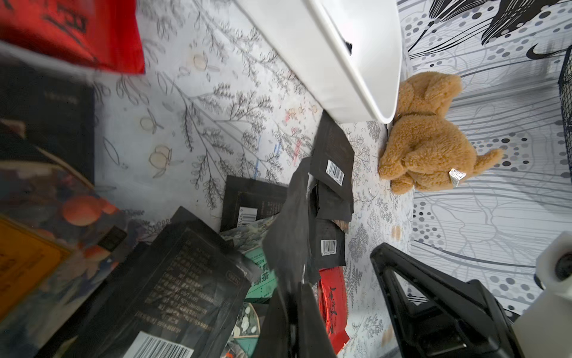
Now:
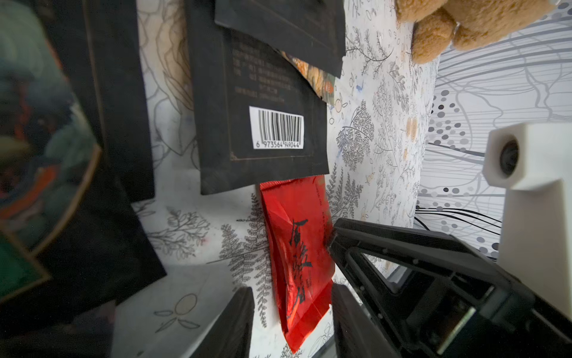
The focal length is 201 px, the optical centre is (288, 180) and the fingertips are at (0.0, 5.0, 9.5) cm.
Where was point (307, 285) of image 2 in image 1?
[334, 325]
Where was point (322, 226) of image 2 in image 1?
[341, 292]
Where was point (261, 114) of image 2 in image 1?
[323, 242]
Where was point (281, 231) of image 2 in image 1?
[325, 292]
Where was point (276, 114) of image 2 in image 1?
[328, 241]
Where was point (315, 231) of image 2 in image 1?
[338, 294]
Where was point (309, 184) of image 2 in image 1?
[336, 270]
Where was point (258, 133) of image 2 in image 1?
[322, 249]
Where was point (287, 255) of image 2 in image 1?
[327, 304]
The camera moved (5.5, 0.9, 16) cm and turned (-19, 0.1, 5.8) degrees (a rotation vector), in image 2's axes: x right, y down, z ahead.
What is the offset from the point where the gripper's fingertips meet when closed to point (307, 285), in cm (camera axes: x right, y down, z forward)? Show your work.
Match in image 1: (334, 325)
Lens distortion: small, but non-square pixels can throw off triangulation
Depth by eye ≈ 12.6 cm
Right of the camera ≈ 1.2 cm
Down from the camera ≈ 6.2 cm
From the fingertips = (right, down, depth) - fingertips = (1.2, 6.2, 12.6) - (0.0, 5.0, 9.5) = (1.2, 1.2, 3.1) cm
Between the fingers? no
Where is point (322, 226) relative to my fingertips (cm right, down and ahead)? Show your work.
Match in image 1: (341, 292)
Lens distortion: small, but non-square pixels can throw off triangulation
Depth by eye ≈ 13.5 cm
Right of the camera ≈ 2.3 cm
Down from the camera ≈ 2.9 cm
From the fingertips = (right, down, depth) - fingertips = (2.3, 2.9, 13.5) - (0.0, 5.0, 9.5) = (2.3, -2.1, 4.0) cm
Between the fingers? no
